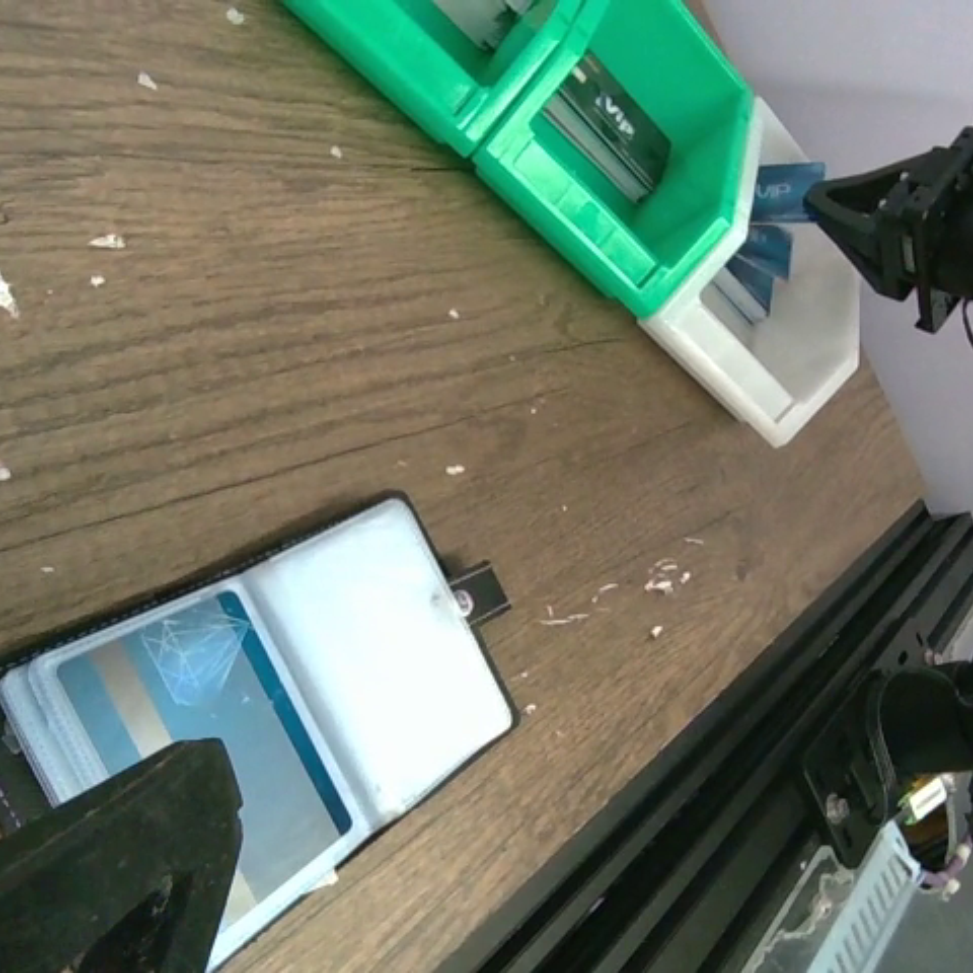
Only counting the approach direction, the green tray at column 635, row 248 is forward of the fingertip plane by 349 millimeters.
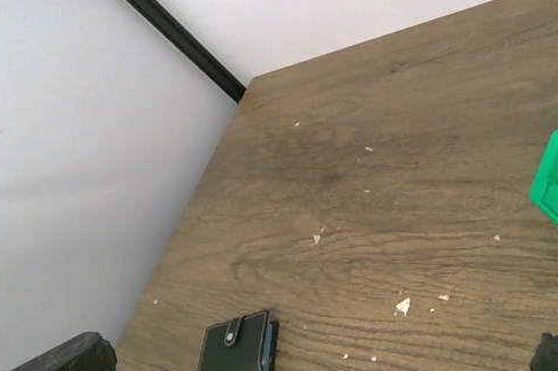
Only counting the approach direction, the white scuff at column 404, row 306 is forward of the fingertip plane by 287 millimeters.
